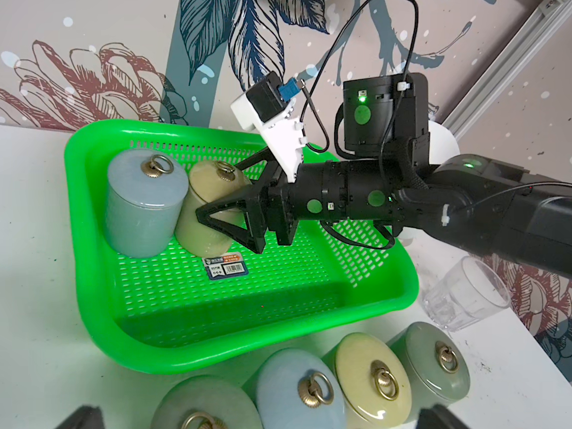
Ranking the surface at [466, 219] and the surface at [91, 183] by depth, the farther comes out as the surface at [91, 183].
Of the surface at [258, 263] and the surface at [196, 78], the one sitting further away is the surface at [196, 78].
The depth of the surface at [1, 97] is 422 millimeters.
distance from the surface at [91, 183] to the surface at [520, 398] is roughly 646 millimeters
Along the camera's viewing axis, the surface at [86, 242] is 250 millimeters out.
